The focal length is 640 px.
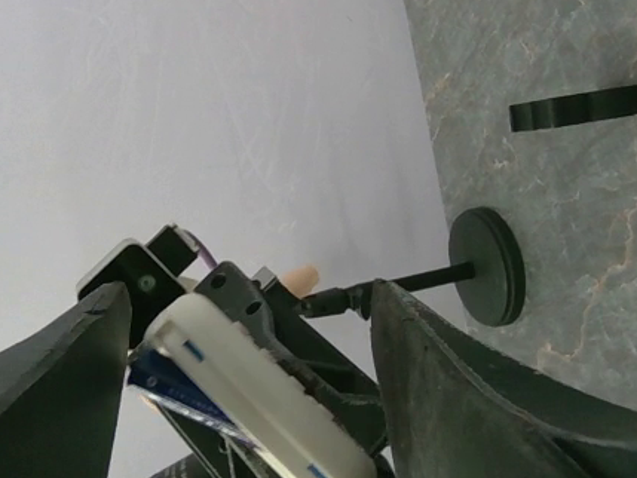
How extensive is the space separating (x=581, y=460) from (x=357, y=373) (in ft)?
0.66

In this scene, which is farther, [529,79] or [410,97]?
[410,97]

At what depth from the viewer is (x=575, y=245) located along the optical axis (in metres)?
0.51

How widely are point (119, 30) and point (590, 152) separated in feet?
1.62

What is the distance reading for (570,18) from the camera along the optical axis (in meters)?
0.46

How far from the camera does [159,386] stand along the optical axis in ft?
0.42

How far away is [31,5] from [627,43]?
576 millimetres

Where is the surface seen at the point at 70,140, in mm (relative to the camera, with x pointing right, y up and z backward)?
(-269, 107, -669)

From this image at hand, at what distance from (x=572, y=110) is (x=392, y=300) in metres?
0.31

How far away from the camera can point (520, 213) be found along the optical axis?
57.1 cm

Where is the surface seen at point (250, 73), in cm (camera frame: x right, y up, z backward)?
(-7.9, 18.8, -71.7)

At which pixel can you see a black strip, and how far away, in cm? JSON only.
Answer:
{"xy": [579, 107], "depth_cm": 39.4}

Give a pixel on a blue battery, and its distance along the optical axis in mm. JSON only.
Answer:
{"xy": [171, 385], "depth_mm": 126}

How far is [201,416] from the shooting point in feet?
0.43

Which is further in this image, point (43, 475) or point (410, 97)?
point (410, 97)

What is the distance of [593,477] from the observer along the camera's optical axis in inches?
2.10

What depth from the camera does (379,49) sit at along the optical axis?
29.61 inches

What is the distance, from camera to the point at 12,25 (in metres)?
0.66

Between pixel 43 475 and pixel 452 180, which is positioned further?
pixel 452 180
